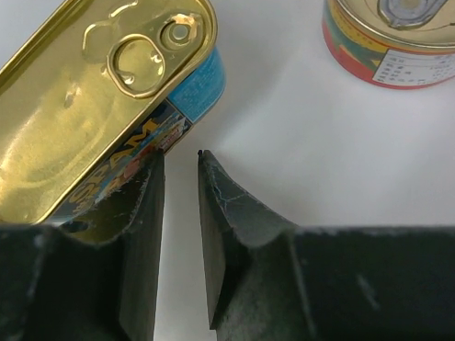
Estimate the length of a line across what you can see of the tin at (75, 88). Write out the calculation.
Physical size ≈ 5.8 cm
Edge pixels: (27, 41), (145, 155)
Size in pixels = √((145 - 27)² + (155 - 41)²) = 164 px
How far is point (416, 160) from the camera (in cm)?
13.0
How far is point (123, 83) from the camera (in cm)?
11.4
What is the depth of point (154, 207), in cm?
9.8
